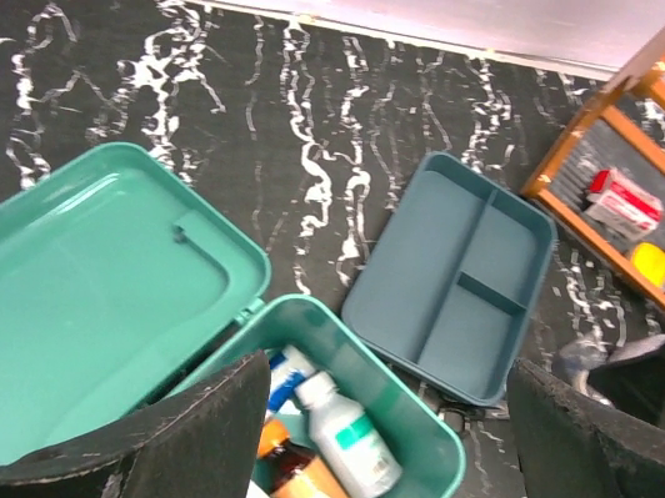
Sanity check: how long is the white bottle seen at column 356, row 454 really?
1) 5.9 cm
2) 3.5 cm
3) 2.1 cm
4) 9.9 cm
4
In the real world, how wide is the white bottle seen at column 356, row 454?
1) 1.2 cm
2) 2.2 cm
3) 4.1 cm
3
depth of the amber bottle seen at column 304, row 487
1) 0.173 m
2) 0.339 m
2
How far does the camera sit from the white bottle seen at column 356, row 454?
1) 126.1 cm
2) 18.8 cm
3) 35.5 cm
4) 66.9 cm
3
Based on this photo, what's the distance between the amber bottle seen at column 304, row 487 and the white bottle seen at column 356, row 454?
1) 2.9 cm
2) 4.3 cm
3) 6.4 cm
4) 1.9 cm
2
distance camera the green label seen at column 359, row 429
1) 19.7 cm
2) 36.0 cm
2
